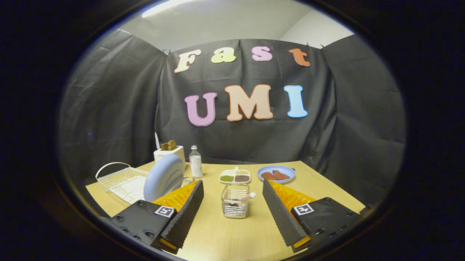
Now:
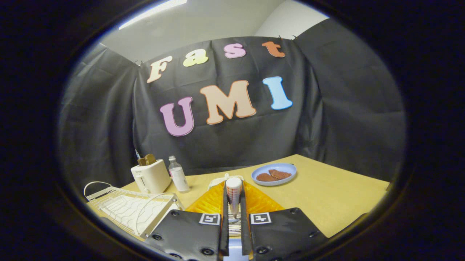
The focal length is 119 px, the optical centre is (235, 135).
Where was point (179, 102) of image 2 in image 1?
[204, 95]
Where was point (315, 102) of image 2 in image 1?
[329, 115]
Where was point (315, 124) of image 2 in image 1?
[323, 136]
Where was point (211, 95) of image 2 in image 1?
[234, 94]
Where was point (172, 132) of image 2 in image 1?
[193, 121]
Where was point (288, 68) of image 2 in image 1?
[311, 79]
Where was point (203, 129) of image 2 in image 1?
[222, 124]
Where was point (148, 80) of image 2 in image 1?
[175, 70]
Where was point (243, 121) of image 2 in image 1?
[260, 122]
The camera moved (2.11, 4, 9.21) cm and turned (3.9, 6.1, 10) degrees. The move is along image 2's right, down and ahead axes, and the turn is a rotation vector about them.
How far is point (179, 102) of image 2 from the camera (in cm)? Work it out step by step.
Same point in image 1: (204, 95)
Lens distortion: too large to triangulate
Depth ≈ 82.6 cm
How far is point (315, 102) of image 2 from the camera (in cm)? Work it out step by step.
Same point in image 1: (329, 115)
Lens distortion: too large to triangulate
Depth ≈ 74.9 cm
